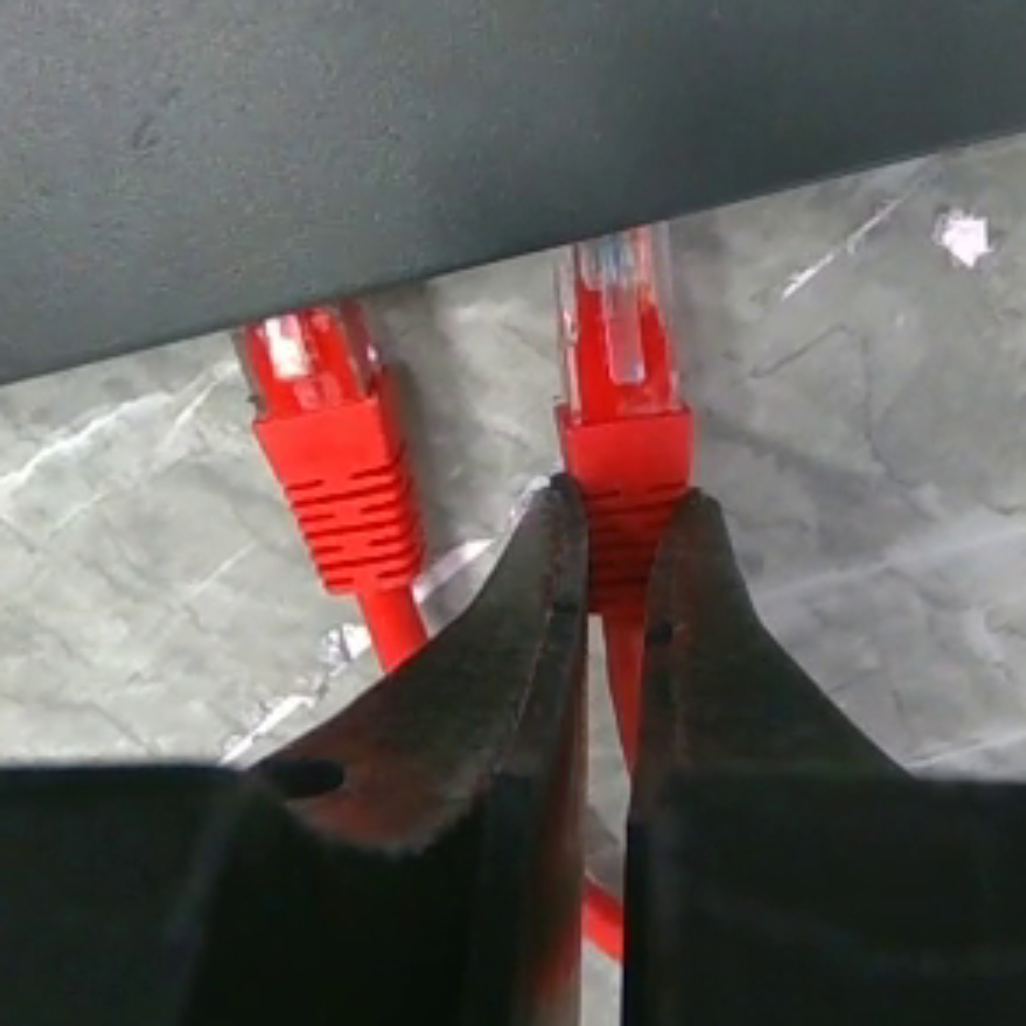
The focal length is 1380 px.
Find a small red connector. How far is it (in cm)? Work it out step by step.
Location: (327, 418)
Opposite edges: (291, 501), (408, 478)
Apparent size = √((408 - 291)² + (501 - 478)²) = 119 px
True size ≈ 1.2 cm
Distance from the camera = focal length · true size / apparent size = 1380 · 1.2 / 119 = 13.9 cm
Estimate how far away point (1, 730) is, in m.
0.167
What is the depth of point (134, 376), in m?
0.153
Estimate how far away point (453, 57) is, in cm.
11.7
